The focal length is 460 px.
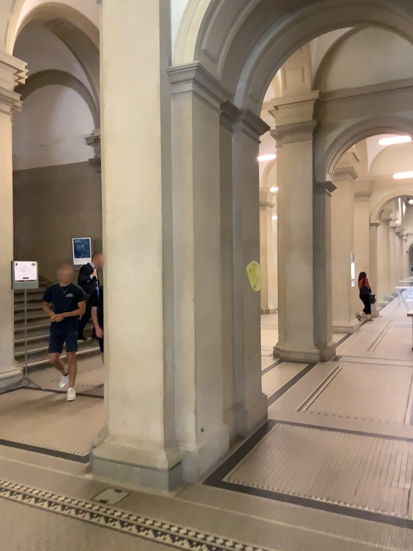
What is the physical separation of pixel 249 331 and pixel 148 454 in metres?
1.67

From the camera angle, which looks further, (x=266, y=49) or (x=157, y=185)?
(x=266, y=49)

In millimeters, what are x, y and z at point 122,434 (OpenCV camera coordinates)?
(-659, 1312, 3627)

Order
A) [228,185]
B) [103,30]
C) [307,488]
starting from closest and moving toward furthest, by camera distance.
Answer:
1. [307,488]
2. [103,30]
3. [228,185]

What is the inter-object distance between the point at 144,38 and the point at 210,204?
4.55ft

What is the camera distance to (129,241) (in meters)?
3.61

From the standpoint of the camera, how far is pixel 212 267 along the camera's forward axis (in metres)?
3.90

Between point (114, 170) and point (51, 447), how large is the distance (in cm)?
259

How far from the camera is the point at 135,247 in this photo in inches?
141

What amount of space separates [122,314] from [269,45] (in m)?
2.98

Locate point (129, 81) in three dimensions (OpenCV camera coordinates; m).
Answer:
(-0.61, -1.48, 3.62)

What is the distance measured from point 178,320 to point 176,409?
70cm

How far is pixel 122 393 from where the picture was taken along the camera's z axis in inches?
142

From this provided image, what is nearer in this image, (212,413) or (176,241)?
(176,241)

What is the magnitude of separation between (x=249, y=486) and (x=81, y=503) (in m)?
1.22

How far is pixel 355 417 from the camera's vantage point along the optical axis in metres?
4.87

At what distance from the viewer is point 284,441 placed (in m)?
4.33

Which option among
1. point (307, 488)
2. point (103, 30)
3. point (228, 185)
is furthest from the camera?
point (228, 185)

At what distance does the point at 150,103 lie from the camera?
11.5 feet

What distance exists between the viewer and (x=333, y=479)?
138 inches

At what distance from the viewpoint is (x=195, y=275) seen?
3740 millimetres

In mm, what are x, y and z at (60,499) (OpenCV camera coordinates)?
(-1032, 1630, 3242)

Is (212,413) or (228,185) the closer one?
(212,413)
